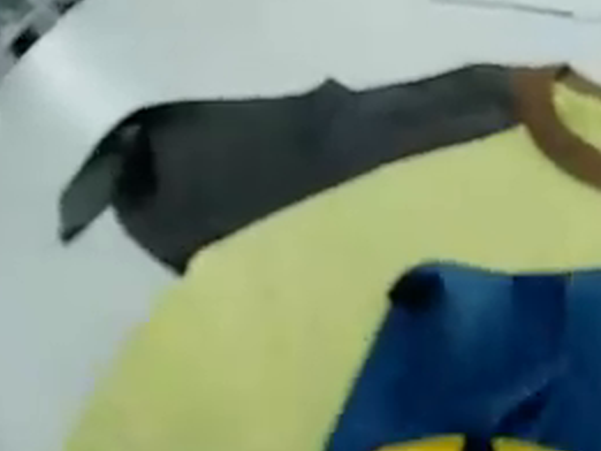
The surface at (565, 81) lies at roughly 21.9 cm from the camera.
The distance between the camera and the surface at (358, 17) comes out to 36.9 cm.
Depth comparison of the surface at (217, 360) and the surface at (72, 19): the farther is the surface at (72, 19).
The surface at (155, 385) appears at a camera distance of 23.3 cm.
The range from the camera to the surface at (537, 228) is 17.9 cm.
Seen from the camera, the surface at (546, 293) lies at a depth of 15.8 cm.
